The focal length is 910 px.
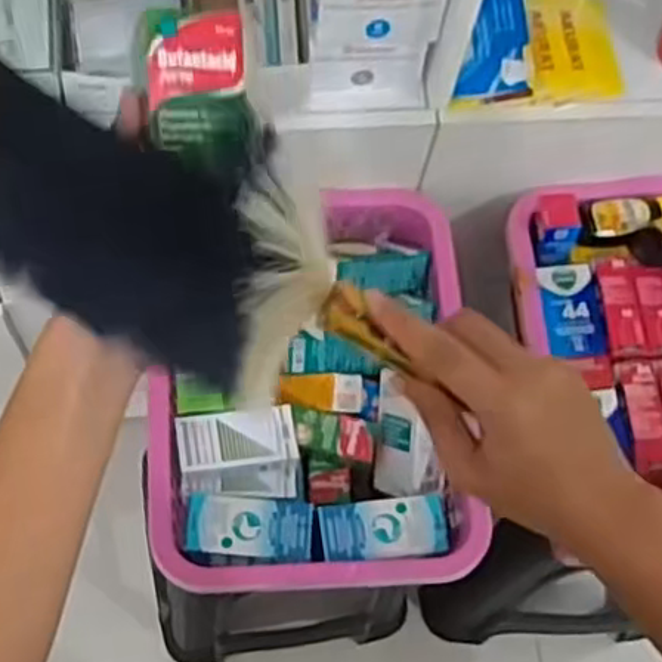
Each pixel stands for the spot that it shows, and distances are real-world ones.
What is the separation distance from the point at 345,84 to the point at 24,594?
0.648m

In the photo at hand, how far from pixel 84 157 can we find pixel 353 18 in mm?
514

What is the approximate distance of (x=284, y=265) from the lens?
0.384 m

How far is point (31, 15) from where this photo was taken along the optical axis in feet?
2.721

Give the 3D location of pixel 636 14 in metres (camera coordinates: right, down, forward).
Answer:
(0.305, -0.314, 1.015)

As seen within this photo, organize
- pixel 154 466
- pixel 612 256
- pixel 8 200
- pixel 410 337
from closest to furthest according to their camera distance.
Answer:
pixel 8 200 < pixel 410 337 < pixel 154 466 < pixel 612 256

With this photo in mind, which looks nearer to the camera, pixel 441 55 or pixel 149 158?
pixel 149 158

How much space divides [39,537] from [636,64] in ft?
2.763

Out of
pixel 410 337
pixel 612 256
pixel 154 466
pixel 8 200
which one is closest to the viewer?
pixel 8 200

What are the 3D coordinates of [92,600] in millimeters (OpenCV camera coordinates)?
(-353, 399, 1284)

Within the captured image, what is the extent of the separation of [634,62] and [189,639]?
0.878 meters

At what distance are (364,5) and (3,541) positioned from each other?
0.599 m

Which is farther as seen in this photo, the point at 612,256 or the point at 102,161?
the point at 612,256

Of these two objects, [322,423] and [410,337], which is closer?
[410,337]

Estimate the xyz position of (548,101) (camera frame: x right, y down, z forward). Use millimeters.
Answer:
(203, -213, 932)

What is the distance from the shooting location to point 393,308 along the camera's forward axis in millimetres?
415

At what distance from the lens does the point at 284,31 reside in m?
0.907

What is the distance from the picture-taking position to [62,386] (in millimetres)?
397

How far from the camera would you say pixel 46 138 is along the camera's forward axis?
375 millimetres

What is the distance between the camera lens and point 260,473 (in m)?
0.873

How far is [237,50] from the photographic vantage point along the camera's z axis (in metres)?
0.414

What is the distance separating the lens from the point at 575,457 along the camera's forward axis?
16.32 inches

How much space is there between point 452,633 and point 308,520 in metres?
0.574
